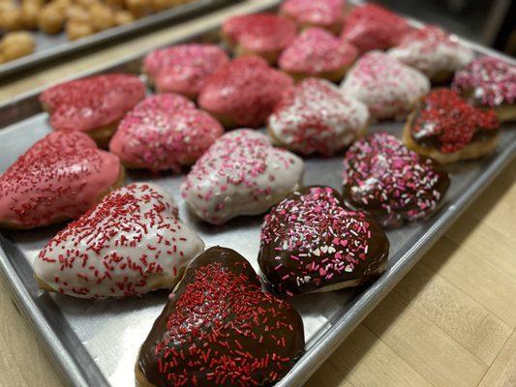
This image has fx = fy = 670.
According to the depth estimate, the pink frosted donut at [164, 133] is fifty-two centimetres from the camera.
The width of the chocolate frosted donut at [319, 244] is eight centimetres.
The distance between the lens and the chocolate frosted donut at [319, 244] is forty-four centimetres.
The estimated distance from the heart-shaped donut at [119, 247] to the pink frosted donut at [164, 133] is twelve centimetres.
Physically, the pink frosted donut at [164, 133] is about nine centimetres in length.
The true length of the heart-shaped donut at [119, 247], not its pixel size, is ten centimetres.
